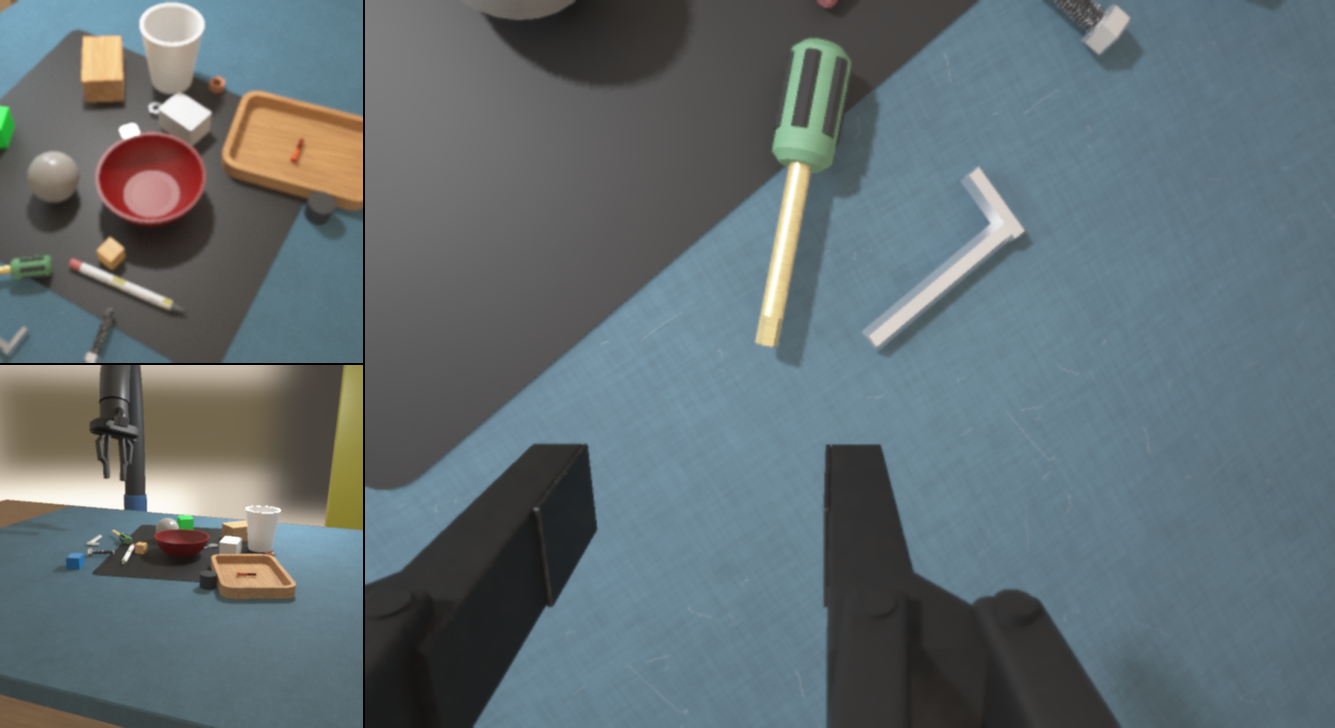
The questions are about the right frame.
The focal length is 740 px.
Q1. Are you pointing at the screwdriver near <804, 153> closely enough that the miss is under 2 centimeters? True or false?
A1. False.

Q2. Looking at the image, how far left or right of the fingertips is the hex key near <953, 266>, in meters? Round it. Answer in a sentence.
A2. Seen from the wrist camera, the hex key near <953, 266> is offset from the fingertips by 0.06 meters right.

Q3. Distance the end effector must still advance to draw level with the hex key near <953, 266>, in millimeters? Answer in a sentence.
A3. To be level with the hex key near <953, 266>, the gripper must still advance 156 millimeters.

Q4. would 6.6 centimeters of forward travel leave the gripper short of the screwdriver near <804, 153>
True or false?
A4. True.

